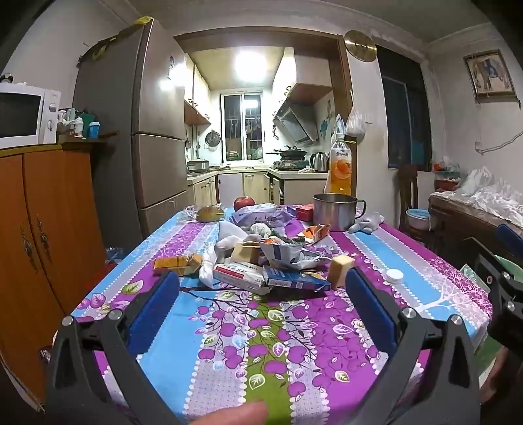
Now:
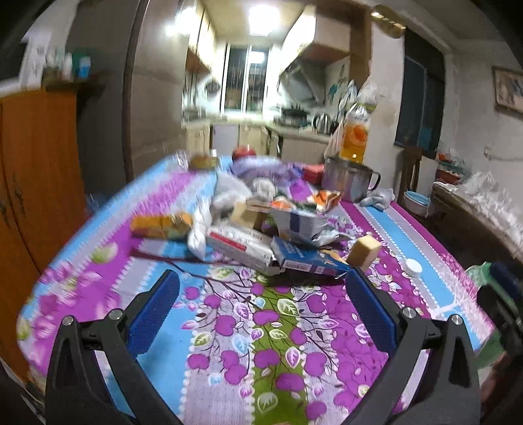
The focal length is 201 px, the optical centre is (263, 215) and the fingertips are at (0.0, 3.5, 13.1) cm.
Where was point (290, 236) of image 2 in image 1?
[277, 264]
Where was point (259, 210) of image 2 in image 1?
[252, 246]
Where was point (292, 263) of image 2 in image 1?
[275, 281]
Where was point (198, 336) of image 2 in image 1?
[207, 337]
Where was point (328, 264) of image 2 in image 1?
[306, 281]
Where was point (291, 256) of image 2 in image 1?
[275, 276]
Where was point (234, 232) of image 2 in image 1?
[235, 266]
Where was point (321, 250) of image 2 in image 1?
[304, 272]
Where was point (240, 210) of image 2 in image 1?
[238, 249]
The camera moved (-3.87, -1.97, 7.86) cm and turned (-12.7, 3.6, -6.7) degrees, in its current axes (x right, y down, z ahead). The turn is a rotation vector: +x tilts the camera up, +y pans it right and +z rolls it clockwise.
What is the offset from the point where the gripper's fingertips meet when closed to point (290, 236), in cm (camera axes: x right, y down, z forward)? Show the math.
In image 1: (277, 264)
Lens distortion: small
Without the rotation = (277, 264) rotated by (12.7, -3.6, 6.7) degrees = (261, 219)
Parallax in x = 261 - 290 = -29 px
Pixels from centre = 261 - 263 = -2 px
Depth = (focal length × move right - pixels from centre × move ahead) / parallax = (201 × (-3.87) - (-2) × 7.86) / (-29) = (-777.87 - (-15.72)) / (-29) = -762.15 / (-29) = 26.3 cm
Right of the camera = (x - centre x) × depth / focal length = (290 - 263) × 26.3 / 201 = 3.5 cm
Down from the camera = (y - centre y) × depth / focal length = (236 - 215) × 26.3 / 201 = 2.7 cm
Offset = (right, down, depth) - fingertips = (3.5, 2.7, 26.3) - (0.0, 3.5, 13.1) = (3.5, -0.8, 13.2) cm
Between the fingers? no
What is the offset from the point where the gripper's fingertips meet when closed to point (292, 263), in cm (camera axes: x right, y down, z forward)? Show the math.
In image 1: (275, 281)
Lens distortion: small
Without the rotation = (275, 281) rotated by (12.7, -3.6, 6.7) degrees = (257, 234)
Parallax in x = 257 - 292 = -35 px
Pixels from centre = 257 - 263 = -6 px
Depth = (focal length × move right - pixels from centre × move ahead) / parallax = (201 × (-3.87) - (-6) × 7.86) / (-35) = (-777.87 - (-47.16)) / (-35) = -730.71 / (-35) = 20.9 cm
Right of the camera ≈ 3.1 cm
Down from the camera ≈ 5.2 cm
Offset = (right, down, depth) - fingertips = (3.1, 5.2, 20.9) - (0.0, 3.5, 13.1) = (3.1, 1.7, 7.8) cm
Between the fingers? no
